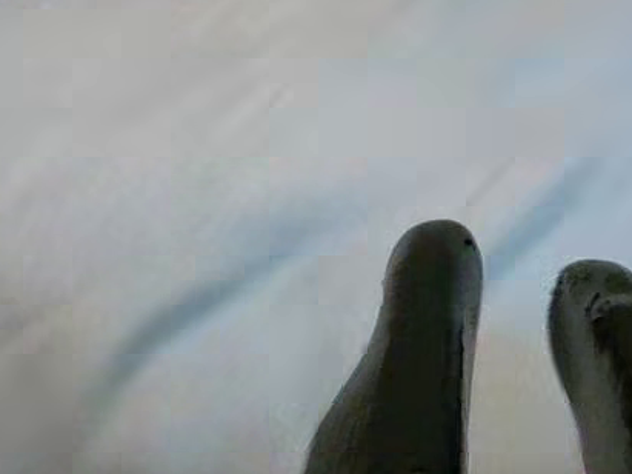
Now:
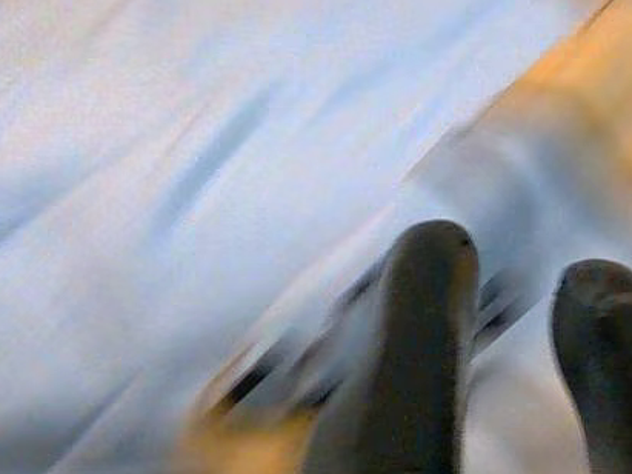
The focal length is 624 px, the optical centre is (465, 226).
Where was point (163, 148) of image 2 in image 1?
[490, 181]
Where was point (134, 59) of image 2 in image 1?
[459, 35]
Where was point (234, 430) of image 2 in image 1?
out of view
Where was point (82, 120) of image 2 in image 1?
[395, 113]
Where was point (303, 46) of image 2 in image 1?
out of view
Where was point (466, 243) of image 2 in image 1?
on the gripper
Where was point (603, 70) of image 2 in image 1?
out of view
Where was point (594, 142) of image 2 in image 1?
out of view
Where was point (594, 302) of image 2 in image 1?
on the gripper
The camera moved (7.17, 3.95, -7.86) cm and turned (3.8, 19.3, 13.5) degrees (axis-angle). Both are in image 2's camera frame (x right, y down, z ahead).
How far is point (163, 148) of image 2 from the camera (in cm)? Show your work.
In image 1: (490, 181)
Lens distortion: small
With the camera's turn undone = (490, 181) rotated by (-3.8, -19.3, -13.5) degrees = (269, 242)
Parallax in x = 269 - 163 = 106 px
Pixels from centre = 269 - 465 = -196 px
Depth = (focal length * move right - pixels from centre * move ahead) / parallax = (624 * 7.17 - (-196) * (-7.86)) / 106 = (4474.08 - 1540.56) / 106 = 2933.52 / 106 = 27.7 cm
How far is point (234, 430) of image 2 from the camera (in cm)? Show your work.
In image 1: out of view, so can't triangulate
Estimated depth: about 19.6 cm
